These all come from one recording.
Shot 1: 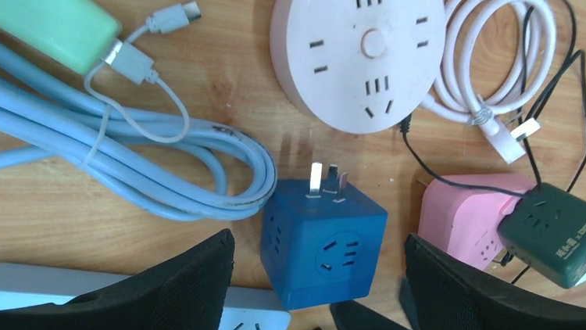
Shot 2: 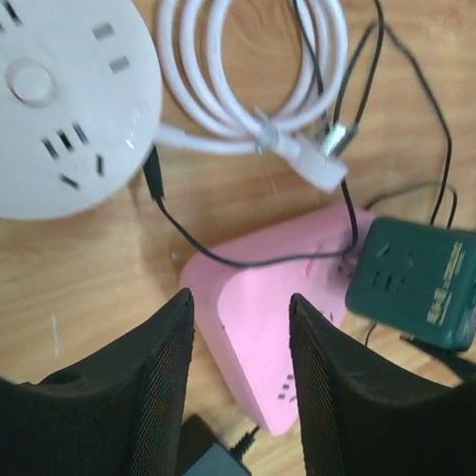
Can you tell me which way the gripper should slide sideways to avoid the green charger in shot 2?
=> Left.
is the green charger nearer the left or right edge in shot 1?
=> Left.
